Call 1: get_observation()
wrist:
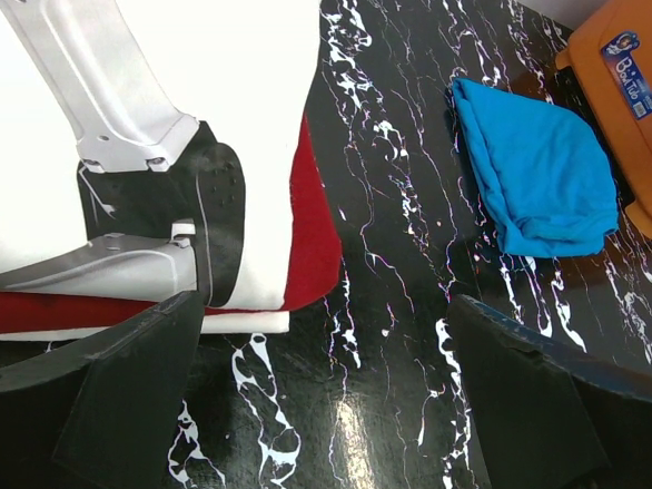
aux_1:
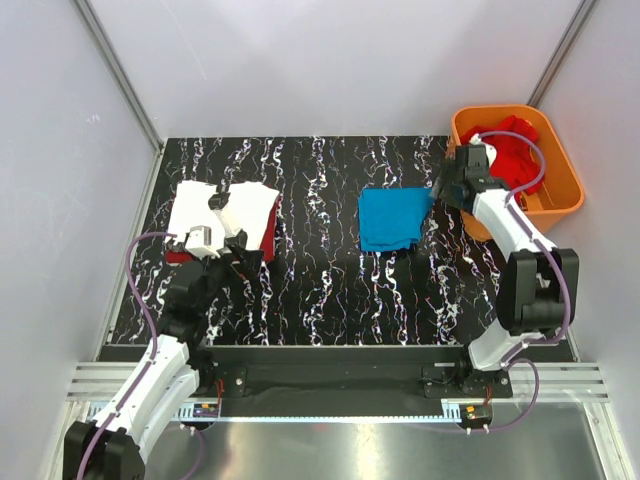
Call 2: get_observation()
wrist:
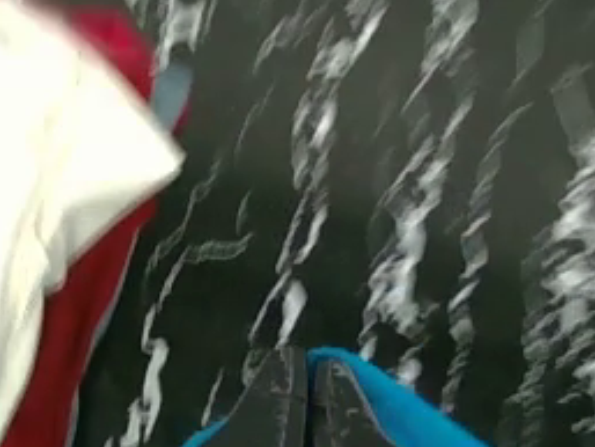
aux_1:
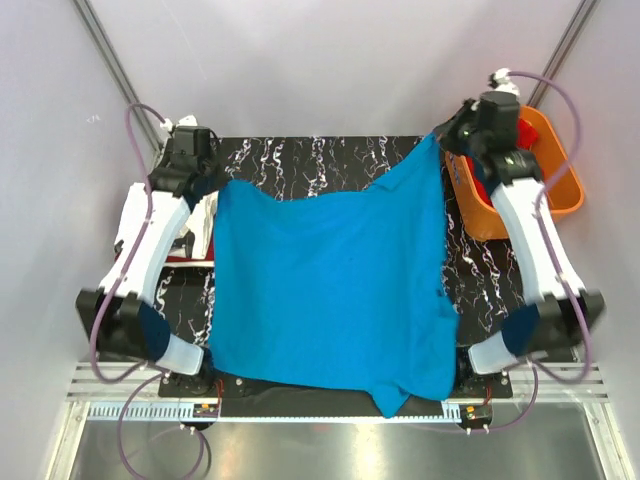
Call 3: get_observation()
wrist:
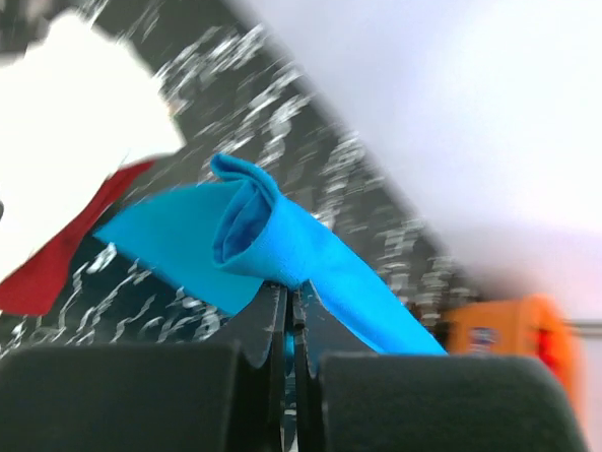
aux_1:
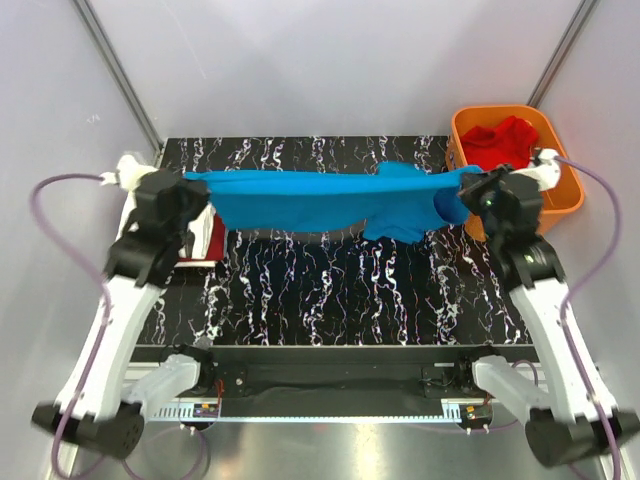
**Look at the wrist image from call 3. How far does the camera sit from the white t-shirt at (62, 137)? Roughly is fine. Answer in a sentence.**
That's 286 mm.

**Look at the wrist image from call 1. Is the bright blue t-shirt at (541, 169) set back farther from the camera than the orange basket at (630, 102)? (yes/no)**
No

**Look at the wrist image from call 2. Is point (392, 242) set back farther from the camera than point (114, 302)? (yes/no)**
Yes

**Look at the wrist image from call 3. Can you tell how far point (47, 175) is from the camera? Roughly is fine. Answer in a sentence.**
I'd say 280 mm.

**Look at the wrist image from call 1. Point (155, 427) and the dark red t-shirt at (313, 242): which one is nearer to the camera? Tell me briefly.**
Point (155, 427), it seems.

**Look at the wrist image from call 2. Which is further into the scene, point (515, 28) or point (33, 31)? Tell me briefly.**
Farther: point (515, 28)

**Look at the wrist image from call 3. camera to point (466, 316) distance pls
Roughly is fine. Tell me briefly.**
Around 801 mm.

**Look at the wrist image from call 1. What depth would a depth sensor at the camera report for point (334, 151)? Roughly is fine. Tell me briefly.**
361 mm from the camera.

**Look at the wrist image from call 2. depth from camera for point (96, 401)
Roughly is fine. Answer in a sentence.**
I'd say 430 mm.

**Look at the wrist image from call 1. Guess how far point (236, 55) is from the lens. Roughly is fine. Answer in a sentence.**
It's roughly 203 mm from the lens.

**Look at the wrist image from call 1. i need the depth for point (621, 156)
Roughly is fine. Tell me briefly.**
Approximately 585 mm.

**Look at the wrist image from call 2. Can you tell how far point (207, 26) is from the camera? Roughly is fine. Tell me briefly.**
484 mm from the camera.

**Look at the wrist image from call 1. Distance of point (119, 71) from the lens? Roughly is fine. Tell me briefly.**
173 mm, roughly.

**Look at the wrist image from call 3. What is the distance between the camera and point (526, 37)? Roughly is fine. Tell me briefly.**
Looks like 466 mm.

